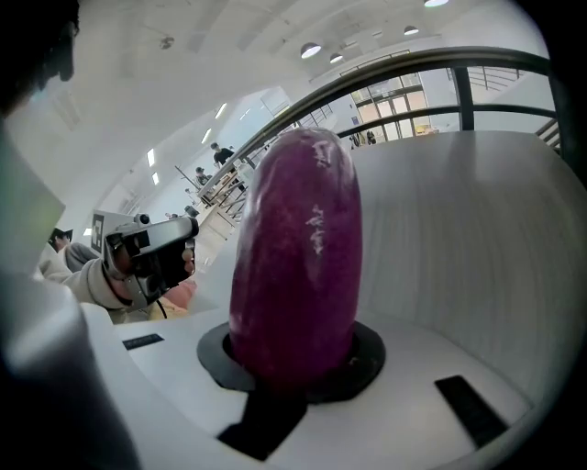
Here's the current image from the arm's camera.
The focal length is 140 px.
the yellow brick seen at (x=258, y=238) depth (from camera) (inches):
yellow brick not visible
